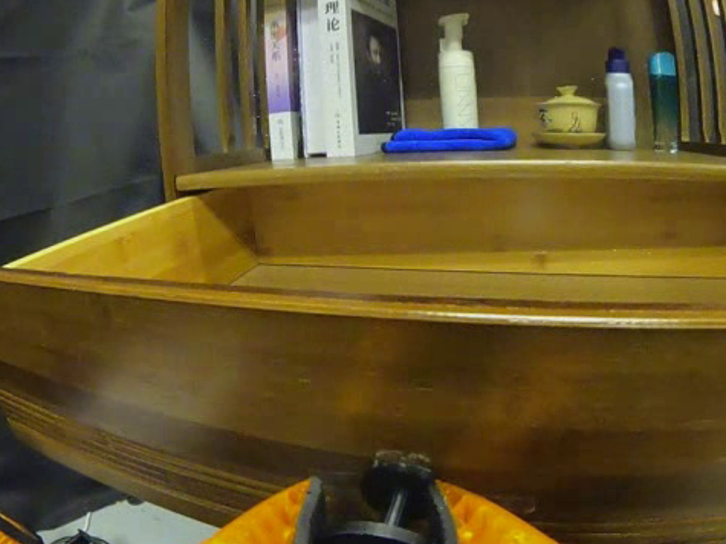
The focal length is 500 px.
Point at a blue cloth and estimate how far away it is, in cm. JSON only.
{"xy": [448, 139], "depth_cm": 52.2}
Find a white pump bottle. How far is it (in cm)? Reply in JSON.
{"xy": [459, 75], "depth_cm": 54.5}
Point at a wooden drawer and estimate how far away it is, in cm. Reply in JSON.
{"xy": [497, 395], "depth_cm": 12.9}
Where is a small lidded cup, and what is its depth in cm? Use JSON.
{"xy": [569, 116], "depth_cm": 50.4}
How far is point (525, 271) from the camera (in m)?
0.436
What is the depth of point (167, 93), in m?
0.388
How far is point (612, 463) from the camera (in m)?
0.129
